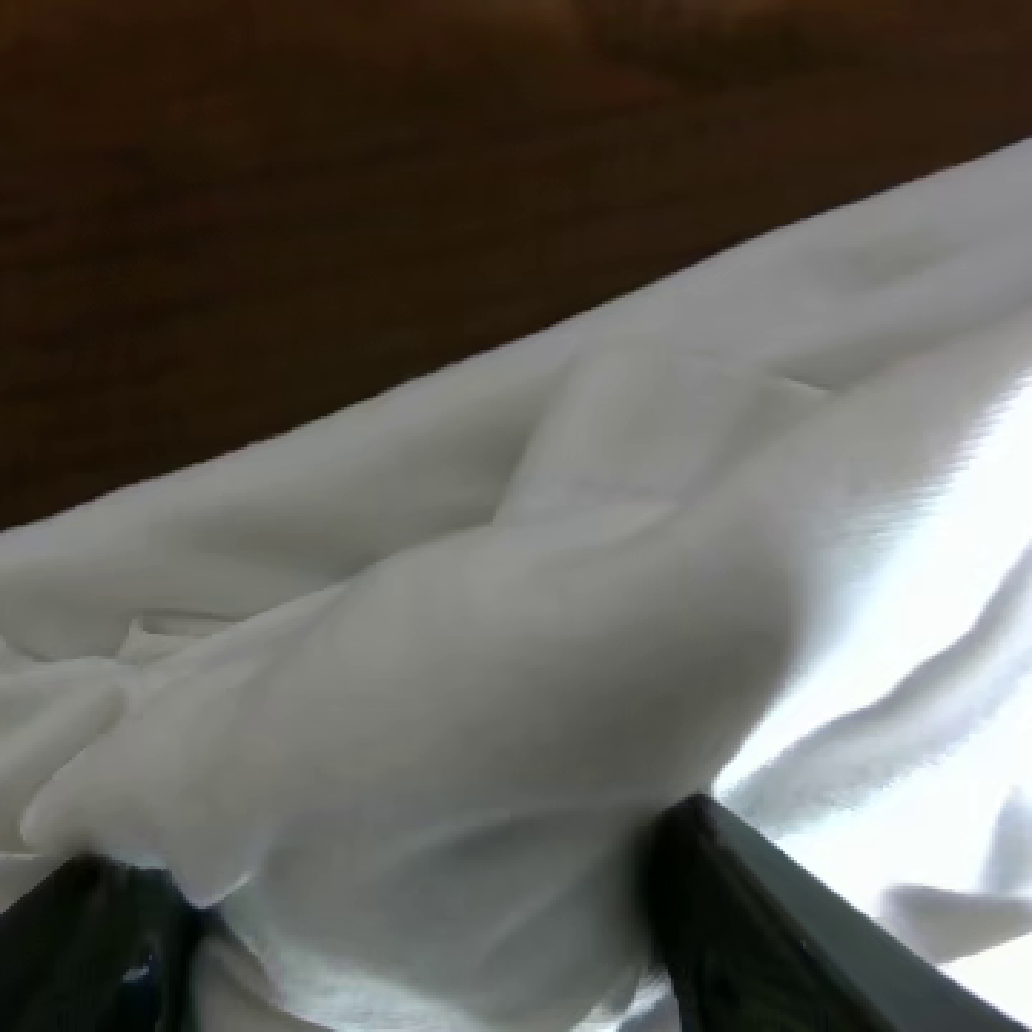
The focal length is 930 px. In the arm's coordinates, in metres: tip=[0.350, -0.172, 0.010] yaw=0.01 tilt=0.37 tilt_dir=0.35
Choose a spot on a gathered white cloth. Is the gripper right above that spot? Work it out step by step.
Gathered white cloth: pixel (841, 546)
Where the gripper would land: (415, 847)
Error right in the picture ≈ 0.039 m
Error up in the picture ≈ 0.032 m
Picture right, in the arm's axes = (cos(yaw), sin(yaw)) = (cos(0.01), sin(0.01)) = (1.000, 0.010)
Picture up, in the arm's axes = (-sin(yaw), cos(yaw)) = (-0.010, 1.000)
Move = error right · picture right + error up · picture up = 0.039 · (1.000, 0.010) + 0.032 · (-0.010, 1.000) = (0.039, 0.032) m
Target = tip + move = (0.350, -0.172) + (0.039, 0.032) = (0.389, -0.140) m
Length of the move = √(0.039² + 0.032²) = 0.050 m
Lined up (within 0.02 m)? 0.050 ≥ 0.02, so no
